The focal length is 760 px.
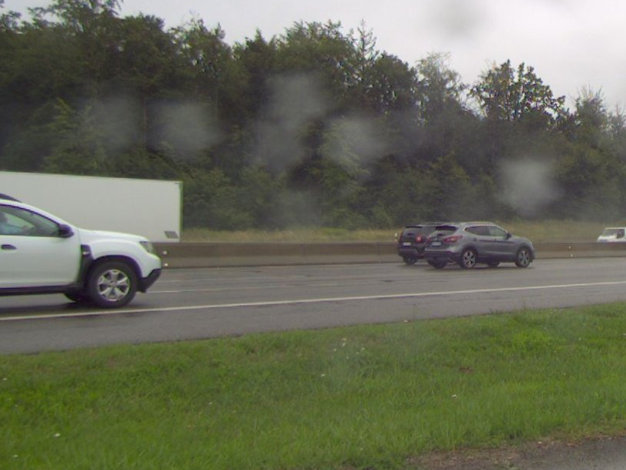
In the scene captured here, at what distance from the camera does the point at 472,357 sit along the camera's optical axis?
313 inches

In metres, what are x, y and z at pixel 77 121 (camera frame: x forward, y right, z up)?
(71.35, -20.17, 9.58)

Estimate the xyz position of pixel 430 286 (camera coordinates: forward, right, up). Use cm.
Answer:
(1449, 228, -95)

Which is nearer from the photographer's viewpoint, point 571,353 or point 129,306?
point 571,353

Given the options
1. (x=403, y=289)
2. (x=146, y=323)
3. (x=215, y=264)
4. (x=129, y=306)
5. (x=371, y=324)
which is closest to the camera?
(x=371, y=324)

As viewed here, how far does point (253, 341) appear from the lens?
7812 millimetres

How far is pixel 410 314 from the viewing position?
9.21 meters

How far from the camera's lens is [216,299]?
11.9 meters

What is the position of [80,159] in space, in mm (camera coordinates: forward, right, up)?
(69824, -19415, 6237)

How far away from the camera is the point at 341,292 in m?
13.2

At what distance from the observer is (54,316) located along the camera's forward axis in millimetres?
11288

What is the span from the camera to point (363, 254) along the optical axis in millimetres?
31468

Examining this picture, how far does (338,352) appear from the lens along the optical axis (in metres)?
7.60

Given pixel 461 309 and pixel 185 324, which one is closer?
pixel 185 324

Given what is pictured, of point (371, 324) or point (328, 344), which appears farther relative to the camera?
point (371, 324)

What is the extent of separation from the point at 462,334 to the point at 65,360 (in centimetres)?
407

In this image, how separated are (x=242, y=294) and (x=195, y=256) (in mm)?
15783

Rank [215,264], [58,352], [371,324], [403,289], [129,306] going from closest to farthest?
[58,352] → [371,324] → [129,306] → [403,289] → [215,264]

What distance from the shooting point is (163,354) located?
7.31 m

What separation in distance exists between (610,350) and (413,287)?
5491 millimetres

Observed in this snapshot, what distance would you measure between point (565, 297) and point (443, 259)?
14.0m

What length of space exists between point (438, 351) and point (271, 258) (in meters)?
21.7

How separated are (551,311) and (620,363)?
72.5 inches
